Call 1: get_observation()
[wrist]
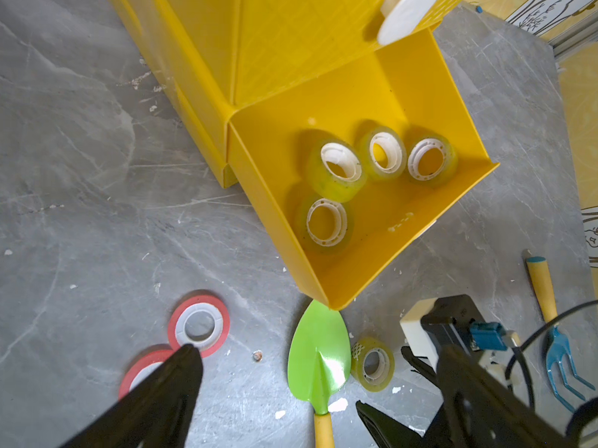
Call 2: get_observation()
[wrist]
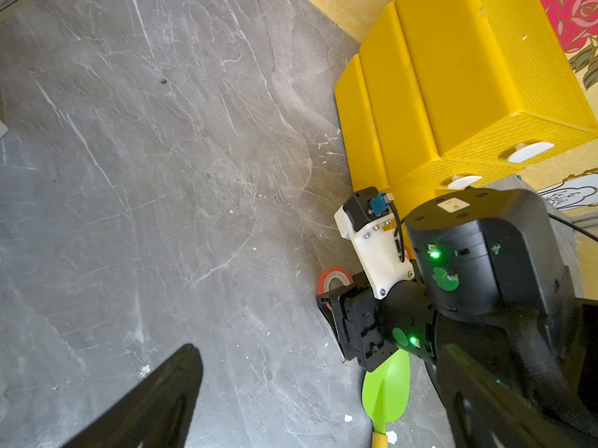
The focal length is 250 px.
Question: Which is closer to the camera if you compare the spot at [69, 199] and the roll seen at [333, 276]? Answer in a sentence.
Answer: It's the spot at [69, 199].

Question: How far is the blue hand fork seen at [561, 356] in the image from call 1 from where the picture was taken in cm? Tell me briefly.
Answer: Around 38.9 centimetres.

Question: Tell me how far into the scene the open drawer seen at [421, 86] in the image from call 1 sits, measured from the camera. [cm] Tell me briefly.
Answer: About 22.4 centimetres.

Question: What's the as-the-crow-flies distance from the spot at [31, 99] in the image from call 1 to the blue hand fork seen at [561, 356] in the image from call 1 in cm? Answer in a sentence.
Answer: I get 74.9 centimetres.

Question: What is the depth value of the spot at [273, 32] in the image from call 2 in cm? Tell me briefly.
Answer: 40.9 centimetres, roughly.

